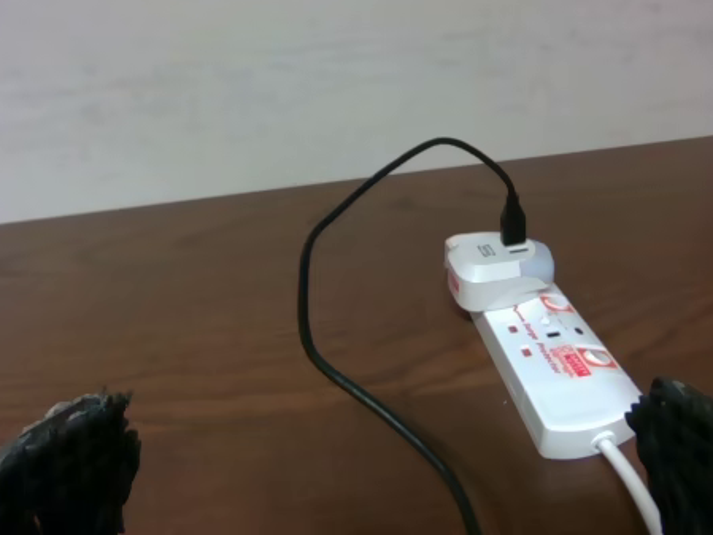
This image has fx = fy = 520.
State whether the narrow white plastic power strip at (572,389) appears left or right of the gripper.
Right, no doubt.

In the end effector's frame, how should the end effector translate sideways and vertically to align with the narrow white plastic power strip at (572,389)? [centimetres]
The gripper should go 11.2 centimetres right and 12.0 centimetres down.

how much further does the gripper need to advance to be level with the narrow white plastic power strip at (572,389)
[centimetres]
Approx. 15.6 centimetres.

